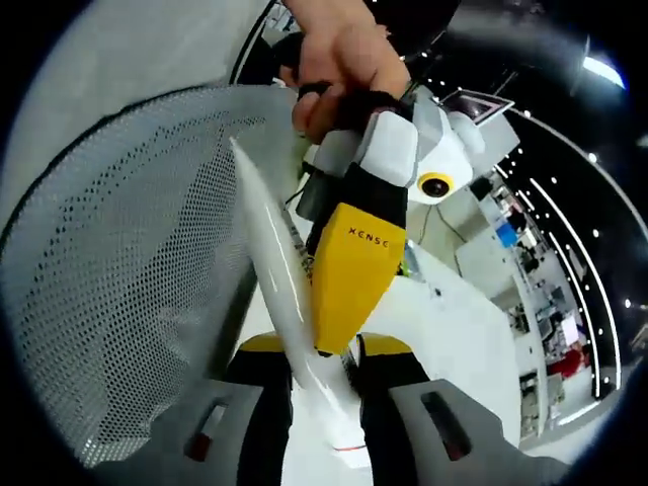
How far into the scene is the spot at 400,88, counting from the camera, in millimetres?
102 millimetres.

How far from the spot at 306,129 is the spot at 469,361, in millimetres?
561 millimetres.

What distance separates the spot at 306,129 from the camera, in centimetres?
15 centimetres.

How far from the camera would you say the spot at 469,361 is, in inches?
14 inches.

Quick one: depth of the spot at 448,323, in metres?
0.39 metres.

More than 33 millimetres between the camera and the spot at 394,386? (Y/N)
Y.

